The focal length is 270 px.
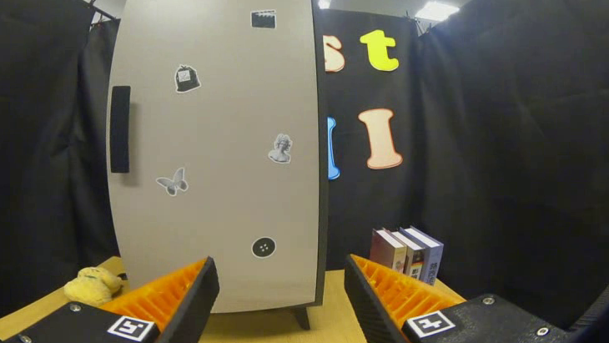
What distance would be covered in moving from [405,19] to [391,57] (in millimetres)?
350

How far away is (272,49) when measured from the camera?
35.8cm

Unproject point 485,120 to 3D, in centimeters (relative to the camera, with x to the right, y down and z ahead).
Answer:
(69.4, -19.9, 86.2)

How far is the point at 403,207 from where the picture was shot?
3.871 feet

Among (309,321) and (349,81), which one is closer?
(309,321)

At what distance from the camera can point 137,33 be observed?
0.284m

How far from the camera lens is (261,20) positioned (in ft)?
1.138

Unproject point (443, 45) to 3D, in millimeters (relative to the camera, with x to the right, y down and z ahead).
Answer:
(682, -663, 1054)

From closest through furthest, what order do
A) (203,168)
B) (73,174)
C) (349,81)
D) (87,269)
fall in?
(203,168) < (87,269) < (73,174) < (349,81)

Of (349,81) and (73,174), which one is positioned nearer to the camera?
(73,174)

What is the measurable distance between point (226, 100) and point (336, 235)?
969 millimetres

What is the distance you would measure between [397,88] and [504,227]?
2.876ft

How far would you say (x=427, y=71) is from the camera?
3.864 ft

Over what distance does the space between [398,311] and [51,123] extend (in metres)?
1.309

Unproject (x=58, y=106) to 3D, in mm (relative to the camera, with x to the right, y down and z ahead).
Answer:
(-1061, -291, 792)

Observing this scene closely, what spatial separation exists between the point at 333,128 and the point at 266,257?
3.021ft

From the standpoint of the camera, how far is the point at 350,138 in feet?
3.959

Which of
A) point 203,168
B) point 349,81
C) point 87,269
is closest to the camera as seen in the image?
point 203,168

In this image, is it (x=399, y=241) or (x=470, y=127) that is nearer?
(x=399, y=241)

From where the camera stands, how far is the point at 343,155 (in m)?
1.201

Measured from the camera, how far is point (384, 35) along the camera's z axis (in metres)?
1.250

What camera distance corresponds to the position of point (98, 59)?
0.940 metres

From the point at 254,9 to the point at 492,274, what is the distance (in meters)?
1.147
